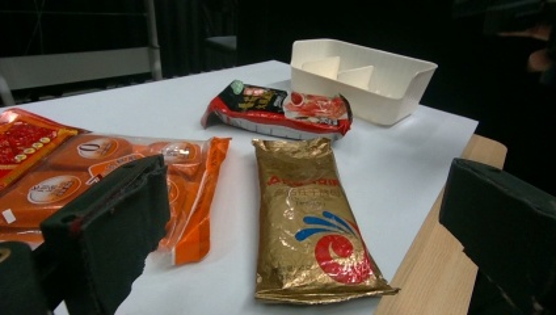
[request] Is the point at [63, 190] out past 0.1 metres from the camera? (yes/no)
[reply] Yes
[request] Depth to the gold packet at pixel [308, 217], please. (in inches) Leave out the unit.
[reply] 8.9
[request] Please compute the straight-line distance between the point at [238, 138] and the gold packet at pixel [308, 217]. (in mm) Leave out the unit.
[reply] 187
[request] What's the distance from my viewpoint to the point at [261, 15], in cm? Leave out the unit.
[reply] 142.1
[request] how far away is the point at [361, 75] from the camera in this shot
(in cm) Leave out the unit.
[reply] 53.6
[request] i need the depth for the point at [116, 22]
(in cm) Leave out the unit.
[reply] 171.6
